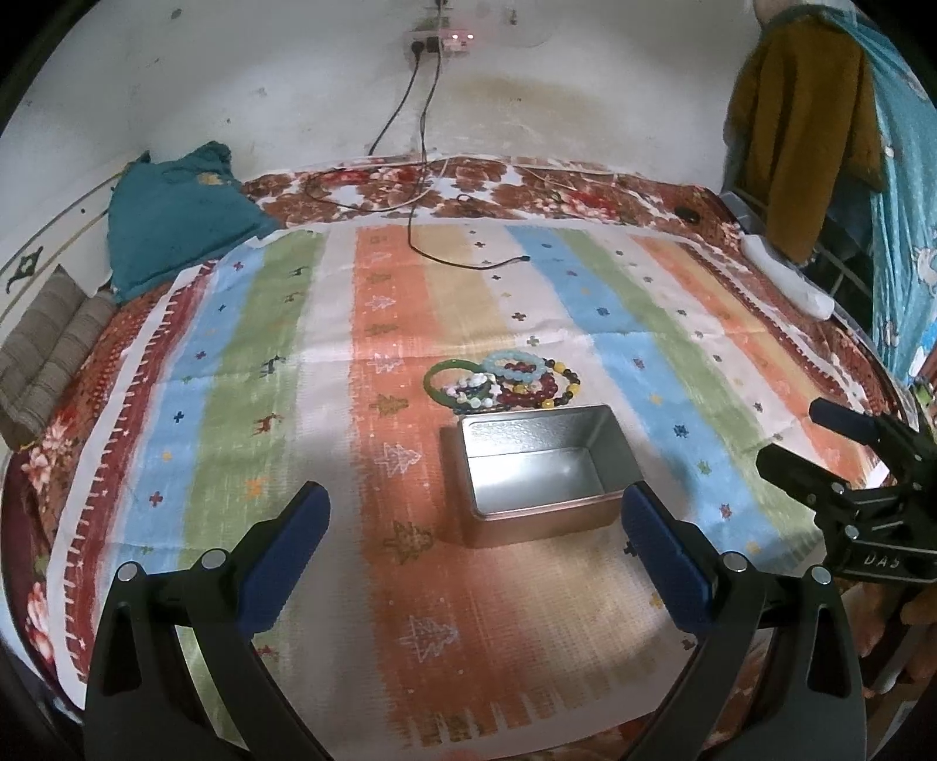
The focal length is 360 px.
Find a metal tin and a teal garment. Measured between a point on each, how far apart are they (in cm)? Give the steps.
Metal tin: pixel (538, 474), depth ≈ 32.6 cm
Teal garment: pixel (203, 215), depth ≈ 55.0 cm
Offset in the image plane ≈ 79.2 cm
Depth offset = 55.0 − 32.6 = 22.4 cm
Distance = √(offset in the image plane² + depth offset²) = √(79.2² + 22.4²) = 82.3 cm
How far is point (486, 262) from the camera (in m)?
0.60
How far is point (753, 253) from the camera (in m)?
0.83
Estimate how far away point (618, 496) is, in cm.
25.1
